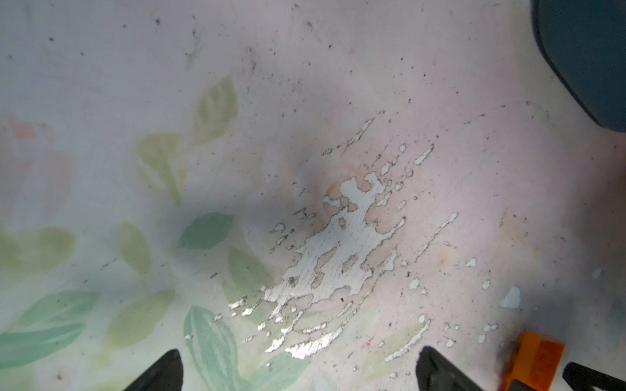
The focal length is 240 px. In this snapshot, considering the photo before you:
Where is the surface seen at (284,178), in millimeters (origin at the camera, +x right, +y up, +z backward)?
(-15, 7, -125)

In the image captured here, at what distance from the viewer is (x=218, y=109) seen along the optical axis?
0.372 ft

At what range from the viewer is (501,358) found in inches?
7.55

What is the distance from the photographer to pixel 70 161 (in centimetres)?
9.6

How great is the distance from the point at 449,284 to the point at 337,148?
0.391 ft

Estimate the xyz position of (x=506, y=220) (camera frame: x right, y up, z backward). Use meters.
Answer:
(0.137, -0.018, -0.179)

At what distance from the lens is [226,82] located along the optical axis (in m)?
0.11

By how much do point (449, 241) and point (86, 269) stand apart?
0.20m

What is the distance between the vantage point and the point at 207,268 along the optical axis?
11.5 centimetres

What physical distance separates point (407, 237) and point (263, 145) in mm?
101

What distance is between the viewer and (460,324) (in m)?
0.17

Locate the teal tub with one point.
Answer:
(603, 53)

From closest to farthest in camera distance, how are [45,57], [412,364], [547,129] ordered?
[45,57] → [412,364] → [547,129]

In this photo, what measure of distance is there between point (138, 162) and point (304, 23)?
99 mm

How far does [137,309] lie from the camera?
4.18 inches

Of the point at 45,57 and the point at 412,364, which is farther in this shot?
the point at 412,364

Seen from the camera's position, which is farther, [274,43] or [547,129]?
[547,129]

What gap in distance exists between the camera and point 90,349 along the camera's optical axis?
0.330ft
